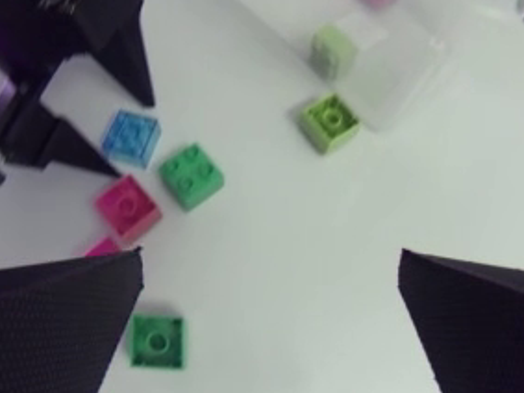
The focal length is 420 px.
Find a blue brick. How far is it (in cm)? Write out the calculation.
Pixel: (130, 136)
Edge pixels: (124, 163), (137, 114)
Size in pixels = sqrt((137 - 124)^2 + (163 - 114)^2) = 51 px
True size: about 3.5 cm
Distance = focal length * true size / size in pixels = 420 * 3.5 / 51 = 28.8 cm
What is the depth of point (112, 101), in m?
0.312
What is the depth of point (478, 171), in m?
0.316
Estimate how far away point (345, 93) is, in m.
0.324
